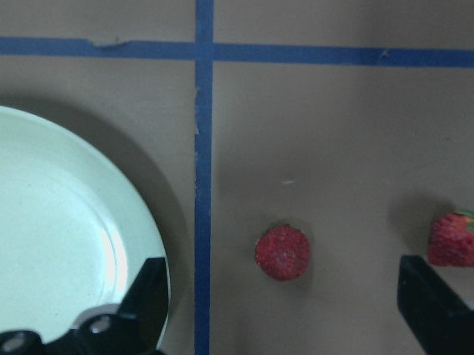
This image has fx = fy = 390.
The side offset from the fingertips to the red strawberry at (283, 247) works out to 0.3 cm right.
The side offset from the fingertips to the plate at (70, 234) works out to 12.1 cm left.
